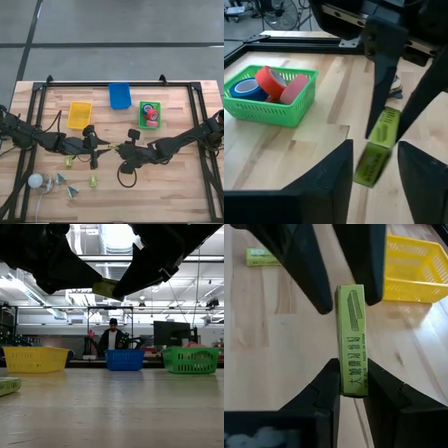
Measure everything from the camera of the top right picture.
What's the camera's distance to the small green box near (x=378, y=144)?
Approximately 10 cm.

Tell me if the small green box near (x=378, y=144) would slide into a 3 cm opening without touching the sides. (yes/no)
Yes.

